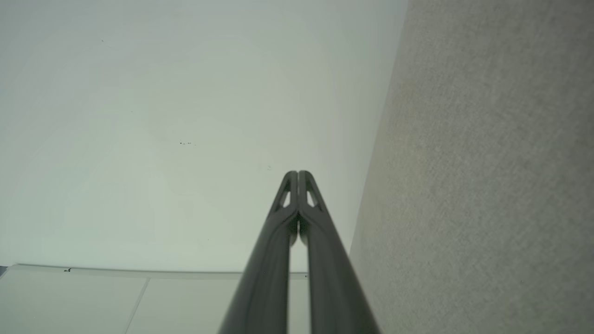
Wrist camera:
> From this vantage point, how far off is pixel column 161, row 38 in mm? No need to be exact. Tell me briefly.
Depth: 516 millimeters.
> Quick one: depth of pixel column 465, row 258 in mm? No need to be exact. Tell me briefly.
174 millimeters.
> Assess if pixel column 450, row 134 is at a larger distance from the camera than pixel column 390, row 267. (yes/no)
No
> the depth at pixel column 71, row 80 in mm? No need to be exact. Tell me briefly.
Estimated at 548 millimeters.
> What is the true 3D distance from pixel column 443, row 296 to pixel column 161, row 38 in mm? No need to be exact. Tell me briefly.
roughly 685 millimeters
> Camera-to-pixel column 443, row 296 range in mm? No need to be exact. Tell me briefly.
Looks like 199 millimeters.
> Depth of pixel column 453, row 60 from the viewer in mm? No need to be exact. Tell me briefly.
Around 189 millimeters.
